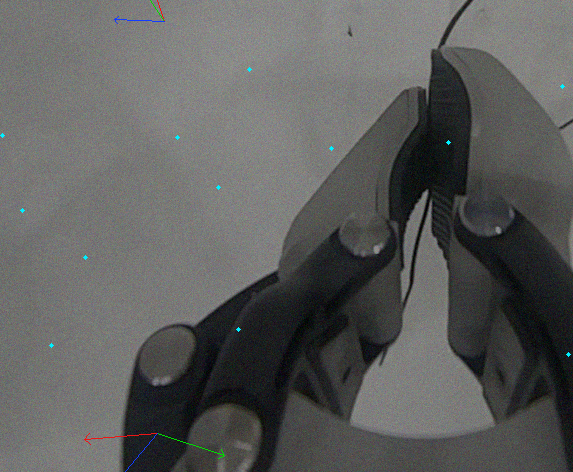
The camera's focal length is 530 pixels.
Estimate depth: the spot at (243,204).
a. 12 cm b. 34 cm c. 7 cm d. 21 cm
d
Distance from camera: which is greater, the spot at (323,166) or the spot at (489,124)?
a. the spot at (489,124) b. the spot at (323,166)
b
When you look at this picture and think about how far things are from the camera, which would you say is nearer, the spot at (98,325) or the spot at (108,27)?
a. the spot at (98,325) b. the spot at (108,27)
b
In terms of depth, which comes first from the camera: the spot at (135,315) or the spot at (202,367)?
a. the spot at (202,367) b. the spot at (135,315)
a
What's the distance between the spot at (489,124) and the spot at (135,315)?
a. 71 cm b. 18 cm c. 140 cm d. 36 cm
b
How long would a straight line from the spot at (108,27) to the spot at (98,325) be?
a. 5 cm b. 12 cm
b
